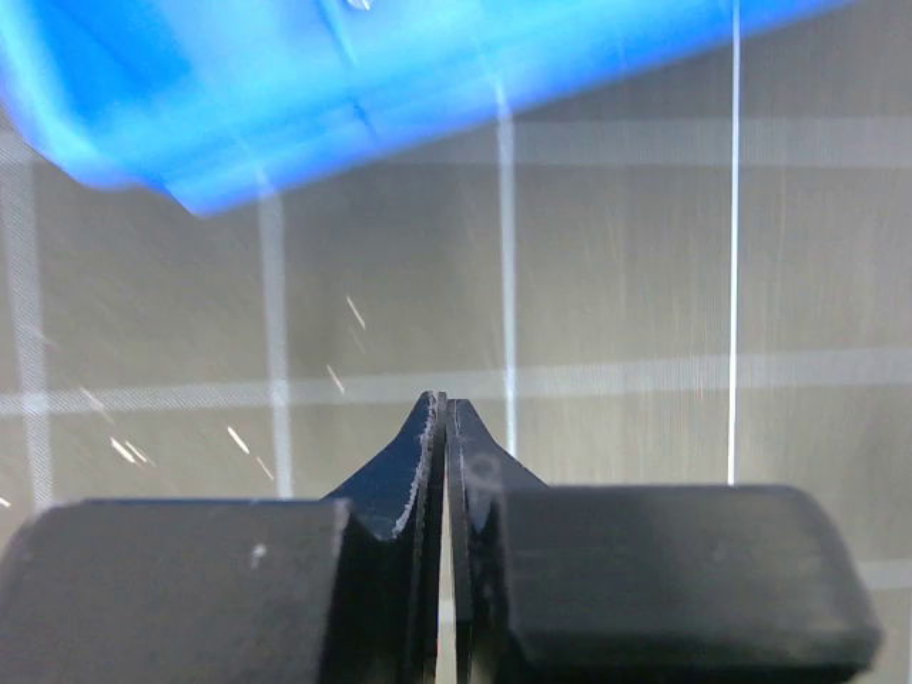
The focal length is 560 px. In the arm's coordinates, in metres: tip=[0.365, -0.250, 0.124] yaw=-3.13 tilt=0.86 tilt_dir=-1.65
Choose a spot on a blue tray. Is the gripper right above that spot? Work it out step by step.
Blue tray: at (210, 103)
Spot straight below the gripper: (423, 379)
Error right in the image ≈ -0.066 m
Error up in the image ≈ 0.089 m
Image right, in the arm's axes = (cos(yaw), sin(yaw)) = (cos(-3.13), sin(-3.13)) = (-1.000, -0.012)
Image up, in the arm's axes = (-sin(yaw), cos(yaw)) = (0.012, -1.000)
Move = error right × image right + error up × image up = -0.066 × (-1.000, -0.012) + 0.089 × (0.012, -1.000) = (0.067, -0.088) m
Target = tip + move = (0.365, -0.250) + (0.067, -0.088) = (0.432, -0.338) m
Distance to move = √(0.067² + (-0.088)²) = 0.111 m
Lined up (within 0.02 m)? 0.111 ≥ 0.02, so no
